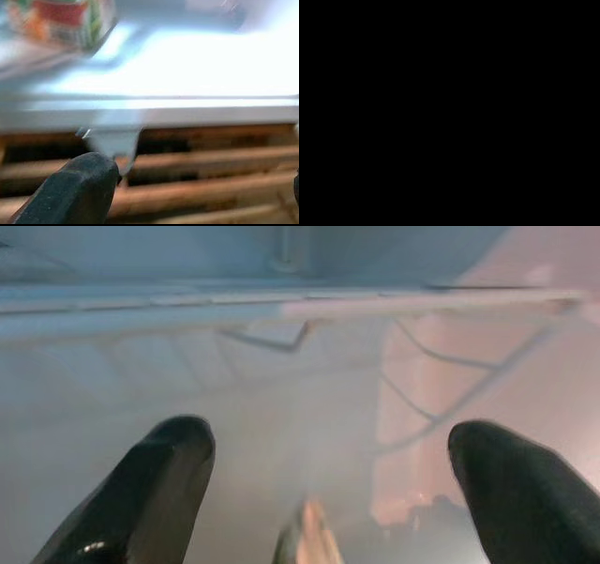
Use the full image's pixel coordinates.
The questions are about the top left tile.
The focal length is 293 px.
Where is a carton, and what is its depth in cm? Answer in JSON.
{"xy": [59, 7], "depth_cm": 22.7}
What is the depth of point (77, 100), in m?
0.201
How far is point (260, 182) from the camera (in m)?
0.228
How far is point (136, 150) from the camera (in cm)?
22.3
